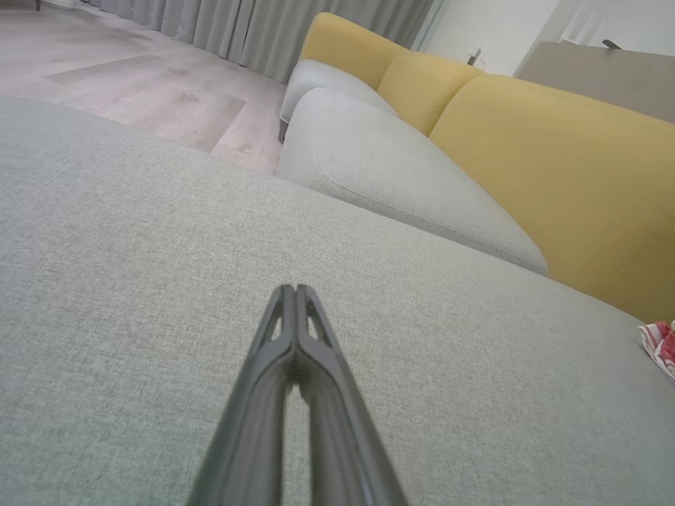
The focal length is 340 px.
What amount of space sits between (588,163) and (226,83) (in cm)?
224.4

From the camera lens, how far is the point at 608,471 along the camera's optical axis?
22.9 cm

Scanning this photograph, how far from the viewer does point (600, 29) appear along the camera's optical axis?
1610mm

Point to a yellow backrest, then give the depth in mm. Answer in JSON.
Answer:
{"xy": [581, 183], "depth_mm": 836}

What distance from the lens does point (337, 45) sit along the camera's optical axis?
2498 mm

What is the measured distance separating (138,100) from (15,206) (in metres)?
1.545

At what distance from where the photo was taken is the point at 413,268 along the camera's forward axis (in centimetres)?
33.3

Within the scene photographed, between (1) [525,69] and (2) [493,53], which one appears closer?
(1) [525,69]

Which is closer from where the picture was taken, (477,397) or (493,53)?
(477,397)

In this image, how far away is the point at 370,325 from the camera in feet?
0.774

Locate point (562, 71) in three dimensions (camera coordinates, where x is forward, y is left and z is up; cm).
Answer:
(147.9, -88.7, 72.2)

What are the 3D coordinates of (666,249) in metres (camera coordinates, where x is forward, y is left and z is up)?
(0.684, -0.602, 0.005)

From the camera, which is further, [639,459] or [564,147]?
[564,147]

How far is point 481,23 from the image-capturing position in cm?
220.2

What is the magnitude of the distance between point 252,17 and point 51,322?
11.880 feet

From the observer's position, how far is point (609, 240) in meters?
0.734

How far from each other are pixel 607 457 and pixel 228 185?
1.178 ft

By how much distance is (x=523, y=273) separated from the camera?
494 mm
